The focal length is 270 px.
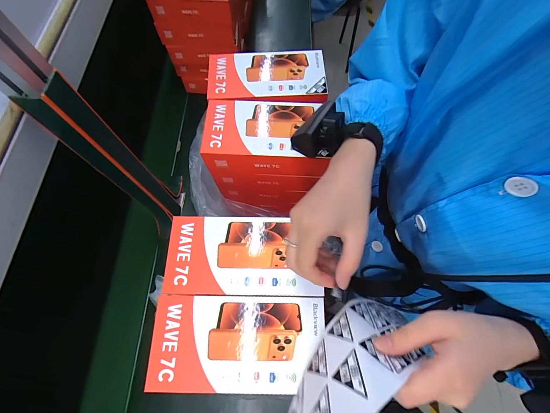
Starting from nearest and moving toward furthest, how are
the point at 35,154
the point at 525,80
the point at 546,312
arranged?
the point at 525,80
the point at 546,312
the point at 35,154

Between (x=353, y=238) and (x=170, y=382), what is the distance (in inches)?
9.07

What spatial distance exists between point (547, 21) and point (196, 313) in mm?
366

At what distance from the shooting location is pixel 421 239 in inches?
12.21

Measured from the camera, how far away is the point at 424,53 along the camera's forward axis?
0.279m

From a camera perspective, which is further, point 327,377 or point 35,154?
point 35,154

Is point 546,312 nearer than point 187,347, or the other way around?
point 546,312

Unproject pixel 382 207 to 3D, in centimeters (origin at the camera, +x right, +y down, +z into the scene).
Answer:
(17.9, 0.2, 44.8)

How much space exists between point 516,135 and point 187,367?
360 mm

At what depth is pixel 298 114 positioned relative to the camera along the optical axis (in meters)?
0.391

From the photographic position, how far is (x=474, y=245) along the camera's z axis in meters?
0.246

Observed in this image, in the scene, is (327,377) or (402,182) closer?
(327,377)

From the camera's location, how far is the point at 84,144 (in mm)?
373

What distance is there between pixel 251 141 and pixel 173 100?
544mm

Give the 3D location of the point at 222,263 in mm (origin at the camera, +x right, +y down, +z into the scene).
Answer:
(-61, 65, 310)

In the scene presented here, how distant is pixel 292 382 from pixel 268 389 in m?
0.025

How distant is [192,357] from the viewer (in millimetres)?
278

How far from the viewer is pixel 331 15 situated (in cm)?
152.6

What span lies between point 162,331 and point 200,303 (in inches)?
1.80

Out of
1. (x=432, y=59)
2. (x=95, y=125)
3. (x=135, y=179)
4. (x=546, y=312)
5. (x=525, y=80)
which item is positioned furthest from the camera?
(x=135, y=179)

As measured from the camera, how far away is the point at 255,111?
1.287ft

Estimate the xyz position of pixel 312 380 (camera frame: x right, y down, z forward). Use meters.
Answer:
(0.031, 0.144, 0.222)

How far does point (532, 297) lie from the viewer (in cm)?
22.4
